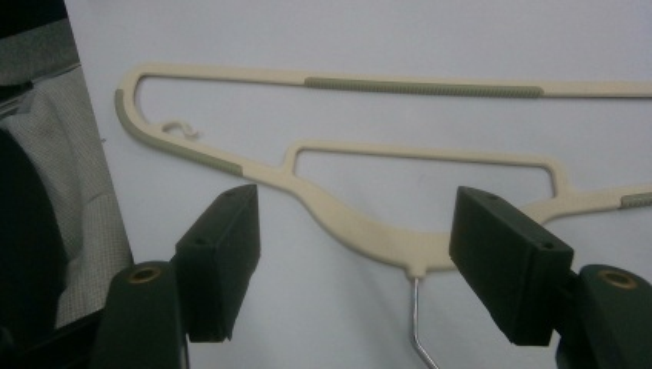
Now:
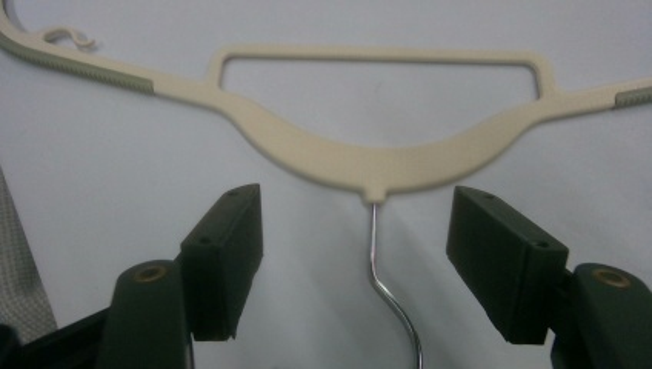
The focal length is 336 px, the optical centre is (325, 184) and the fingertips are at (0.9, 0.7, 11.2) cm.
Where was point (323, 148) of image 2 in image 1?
[376, 229]
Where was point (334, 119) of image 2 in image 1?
[384, 204]
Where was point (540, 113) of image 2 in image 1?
[557, 208]
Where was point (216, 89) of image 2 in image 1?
[290, 175]
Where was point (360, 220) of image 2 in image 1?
[404, 292]
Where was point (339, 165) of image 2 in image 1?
[388, 244]
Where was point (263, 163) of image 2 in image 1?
[327, 239]
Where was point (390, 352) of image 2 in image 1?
out of view
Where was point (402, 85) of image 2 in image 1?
[440, 179]
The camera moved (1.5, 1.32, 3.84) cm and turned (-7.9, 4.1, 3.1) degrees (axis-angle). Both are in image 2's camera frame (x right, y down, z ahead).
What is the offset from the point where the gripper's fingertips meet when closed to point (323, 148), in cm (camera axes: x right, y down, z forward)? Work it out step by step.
Same point in image 1: (376, 229)
Lens distortion: small
With the camera's turn undone = (376, 229) rotated by (7.9, -4.1, -3.1) degrees = (352, 180)
Parallax in y = 180 − 148 = 32 px
Pixels from centre = 180 − 184 = -4 px
Depth = (focal length × move down − pixels from centre × move ahead) / parallax = (336 × 1.32 − (-4) × 3.84) / 32 = (443.52 − (-15.36)) / 32 = 458.88 / 32 = 14.3 cm
Right of the camera = (x − centre x) × depth / focal length = (323 − 325) × 14.3 / 336 = -0.1 cm
Down from the camera = (y − centre y) × depth / focal length = (148 − 184) × 14.3 / 336 = -1.5 cm
Offset = (right, down, depth) − fingertips = (-0.1, -1.5, 14.3) − (0.9, 0.7, 11.2) = (-1.0, -2.2, 3.1) cm
Between the fingers? no
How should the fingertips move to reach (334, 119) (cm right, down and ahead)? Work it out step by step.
Same point in image 1: (384, 204)
Lens distortion: small
With the camera's turn undone = (384, 204) rotated by (7.9, -4.1, -3.1) degrees = (359, 155)
Parallax in y = 155 − 119 = 36 px
Pixels from centre = 155 − 184 = -29 px
Depth = (focal length × move down − pixels from centre × move ahead) / parallax = (336 × 1.32 − (-29) × 3.84) / 36 = (443.52 − (-111.36)) / 36 = 554.88 / 36 = 15.4 cm
Right of the camera = (x − centre x) × depth / focal length = (334 − 325) × 15.4 / 336 = 0.4 cm
Down from the camera = (y − centre y) × depth / focal length = (119 − 184) × 15.4 / 336 = -3.0 cm
Offset = (right, down, depth) − fingertips = (0.4, -3.0, 15.4) − (0.9, 0.7, 11.2) = (-0.5, -3.7, 4.2) cm
Between the fingers? no
